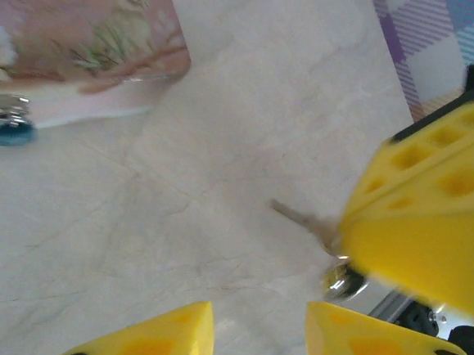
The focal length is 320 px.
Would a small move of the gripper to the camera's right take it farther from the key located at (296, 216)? no
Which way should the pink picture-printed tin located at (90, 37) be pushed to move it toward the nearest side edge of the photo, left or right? left
